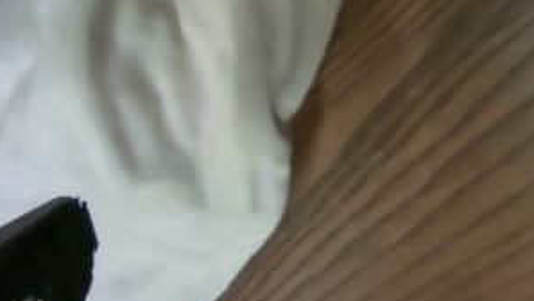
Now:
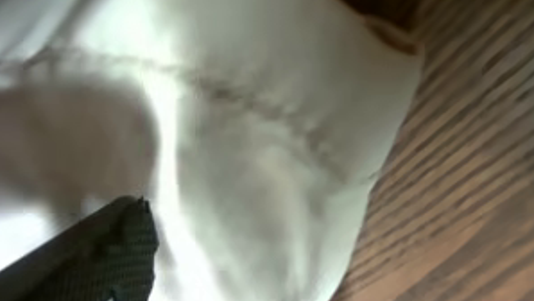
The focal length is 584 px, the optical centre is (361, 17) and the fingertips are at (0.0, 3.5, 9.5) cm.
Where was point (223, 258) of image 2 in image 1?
[222, 41]
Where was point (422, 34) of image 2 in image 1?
out of view
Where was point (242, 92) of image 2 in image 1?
out of view
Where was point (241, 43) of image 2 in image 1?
out of view
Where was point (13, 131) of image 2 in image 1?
out of view
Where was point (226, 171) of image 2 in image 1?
out of view
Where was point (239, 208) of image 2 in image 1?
out of view
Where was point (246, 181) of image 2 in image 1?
out of view
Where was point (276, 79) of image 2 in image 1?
out of view
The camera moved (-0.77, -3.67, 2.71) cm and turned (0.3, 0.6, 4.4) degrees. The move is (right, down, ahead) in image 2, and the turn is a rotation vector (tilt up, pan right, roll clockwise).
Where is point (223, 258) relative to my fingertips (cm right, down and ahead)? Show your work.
Match in image 1: (222, 41)
Lens distortion: small
Corrected for the turn = (222, 41) rotated by (-0.3, -0.6, -4.4) degrees = (218, 55)
Disparity in y = 55 − 258 = -203 px
Pixels from centre = 55 − 17 = 38 px
Depth = (focal length × move down − pixels from centre × move ahead) ÷ disparity = (584 × (-3.67) − 38 × 2.71) ÷ (-203) = (-2143.28 − 102.98) ÷ (-203) = -2246.26 ÷ (-203) = 11.1 cm
Right of the camera = (x − centre x) × depth ÷ focal length = (223 − 361) × 11.1 ÷ 584 = -2.6 cm
Down from the camera = (y − centre y) × depth ÷ focal length = (258 − 17) × 11.1 ÷ 584 = 4.6 cm
Offset = (right, down, depth) − fingertips = (-2.6, 4.6, 11.1) − (0.0, 3.5, 9.5) = (-2.6, 1.1, 1.6) cm
If I closed now, would that point be between the fingertips? maybe
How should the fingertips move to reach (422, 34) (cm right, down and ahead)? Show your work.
Match in image 1: out of view, so can't triangulate
Depth ≈ 9.4 cm
Right of the camera = (x − centre x) × depth ÷ focal length = (422 − 361) × 9.4 ÷ 584 = 1.0 cm
Down from the camera = (y − centre y) × depth ÷ focal length = (34 − 17) × 9.4 ÷ 584 = 0.3 cm
Offset = (right, down, depth) − fingertips = (1.0, 0.3, 9.4) − (0.0, 3.5, 9.5) = (1.0, -3.2, -0.1) cm
If I closed now, would that point be between the fingertips? no
